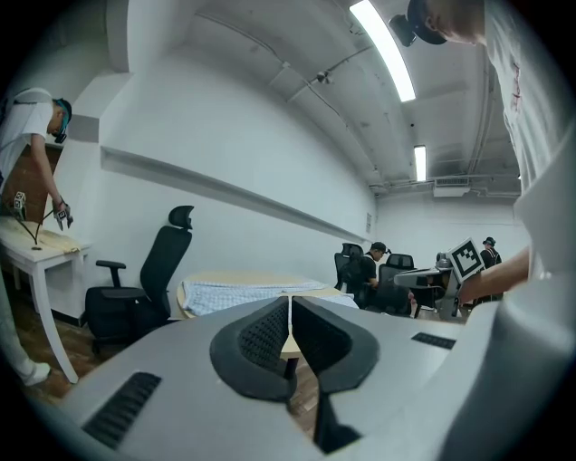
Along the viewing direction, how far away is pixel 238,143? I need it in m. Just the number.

1.22

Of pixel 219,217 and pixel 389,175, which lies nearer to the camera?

pixel 219,217

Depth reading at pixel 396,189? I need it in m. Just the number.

3.58

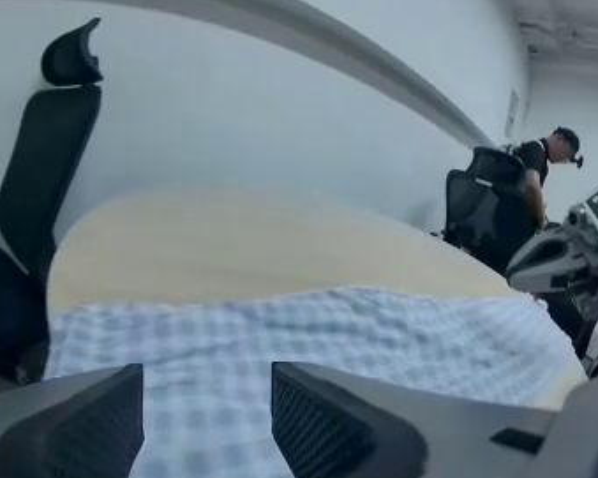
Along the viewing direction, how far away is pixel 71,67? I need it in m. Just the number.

0.44

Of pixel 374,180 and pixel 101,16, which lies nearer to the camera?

pixel 101,16

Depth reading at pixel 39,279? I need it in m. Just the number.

0.43

